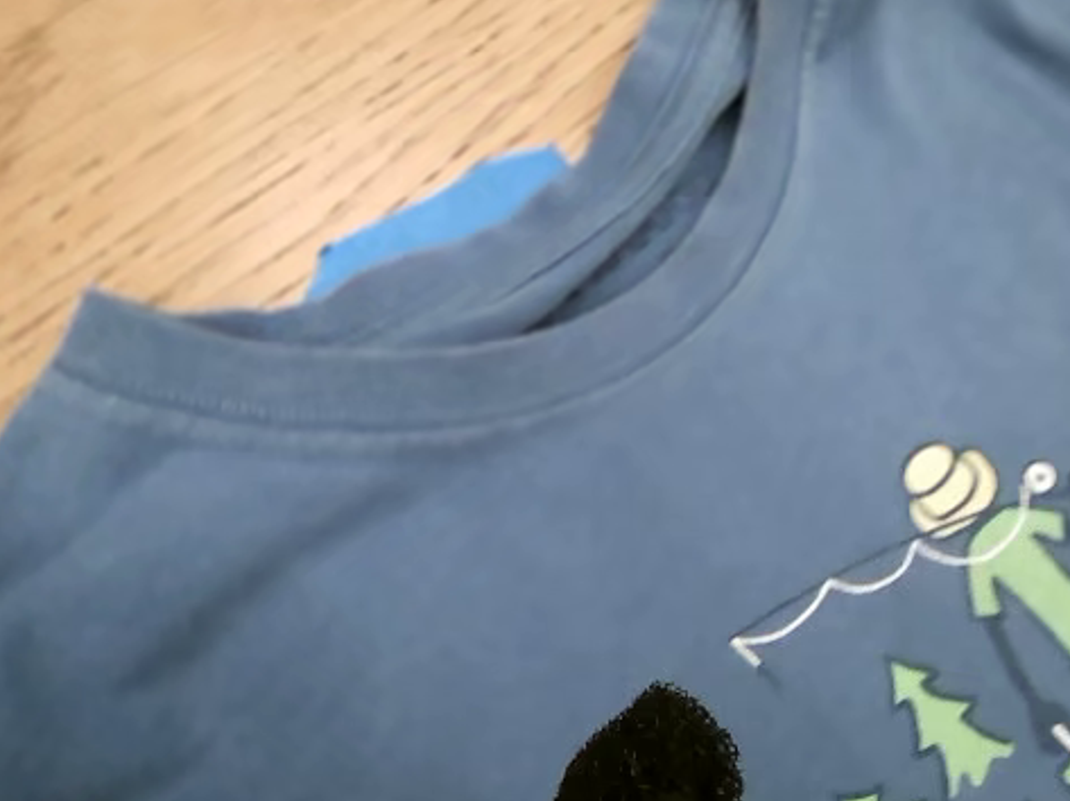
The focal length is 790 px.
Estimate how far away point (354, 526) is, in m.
0.15
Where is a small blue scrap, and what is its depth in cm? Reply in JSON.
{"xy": [435, 222], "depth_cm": 17.3}
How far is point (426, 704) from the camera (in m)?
0.15
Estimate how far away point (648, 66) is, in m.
0.18
